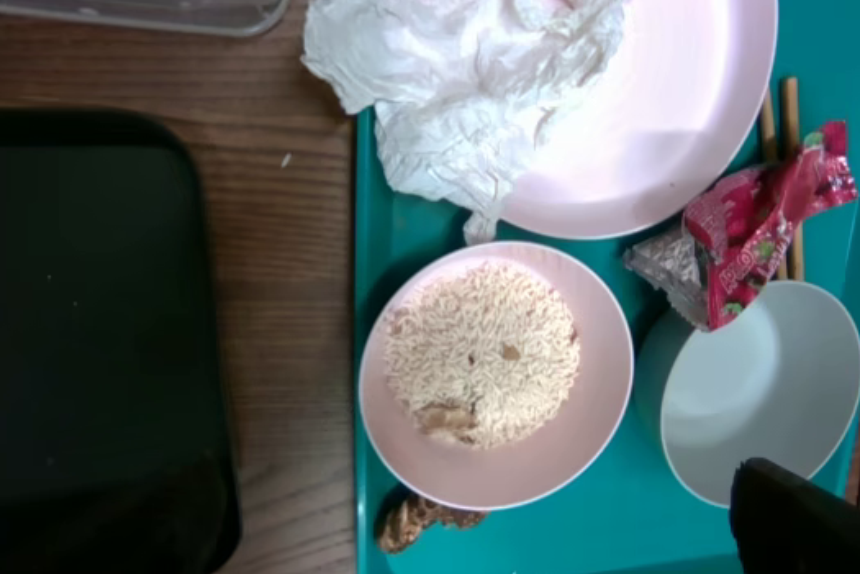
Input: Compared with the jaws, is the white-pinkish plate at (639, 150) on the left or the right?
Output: The white-pinkish plate at (639, 150)? right.
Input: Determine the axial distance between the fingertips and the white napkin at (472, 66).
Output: That'd be 0.173 m.
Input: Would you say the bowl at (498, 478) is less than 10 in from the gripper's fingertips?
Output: yes
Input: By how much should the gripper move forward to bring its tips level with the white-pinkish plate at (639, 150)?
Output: Looks like 0.196 m.
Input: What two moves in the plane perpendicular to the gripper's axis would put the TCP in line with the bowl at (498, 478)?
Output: It's 0.010 m right and 0.116 m down in the gripper's frame.
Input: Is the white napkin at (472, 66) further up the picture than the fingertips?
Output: Yes.
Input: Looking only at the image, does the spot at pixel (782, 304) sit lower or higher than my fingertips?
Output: In the image, the spot at pixel (782, 304) appears higher than the fingertips.
